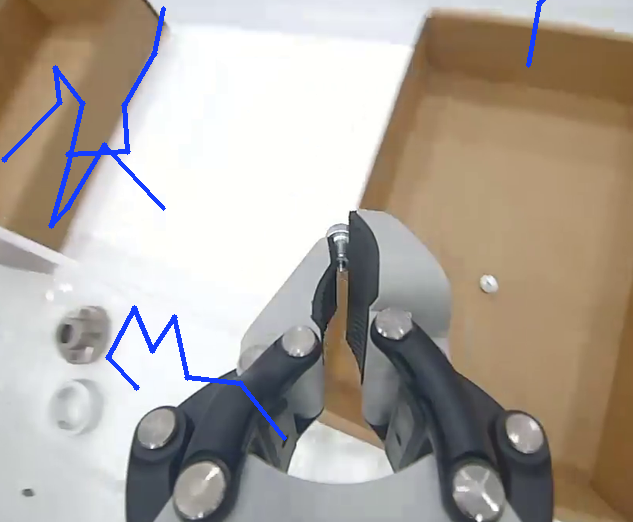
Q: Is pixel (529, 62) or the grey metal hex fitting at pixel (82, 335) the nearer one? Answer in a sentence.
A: Between pixel (529, 62) and the grey metal hex fitting at pixel (82, 335), the one closer to the camera is pixel (529, 62).
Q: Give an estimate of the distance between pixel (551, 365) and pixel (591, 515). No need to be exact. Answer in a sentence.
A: The distance separating pixel (551, 365) and pixel (591, 515) is roughly 10 centimetres.
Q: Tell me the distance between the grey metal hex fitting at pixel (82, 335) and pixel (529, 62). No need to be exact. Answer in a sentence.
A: The grey metal hex fitting at pixel (82, 335) and pixel (529, 62) sit about 47 centimetres from each other.
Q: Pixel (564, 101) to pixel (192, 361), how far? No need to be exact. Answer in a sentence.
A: distance from pixel (564, 101) to pixel (192, 361) is roughly 41 centimetres
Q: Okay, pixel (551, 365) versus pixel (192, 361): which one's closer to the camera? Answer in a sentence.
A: In the depth comparison of pixel (551, 365) and pixel (192, 361), the closer one is pixel (551, 365).
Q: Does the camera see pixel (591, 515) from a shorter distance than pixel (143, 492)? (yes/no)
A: No.
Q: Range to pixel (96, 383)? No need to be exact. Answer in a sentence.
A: Relative to the camera, pixel (96, 383) sits at a depth of 37 centimetres.
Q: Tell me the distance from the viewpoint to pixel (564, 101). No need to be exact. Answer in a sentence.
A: Pixel (564, 101) appears at a camera distance of 30 centimetres.
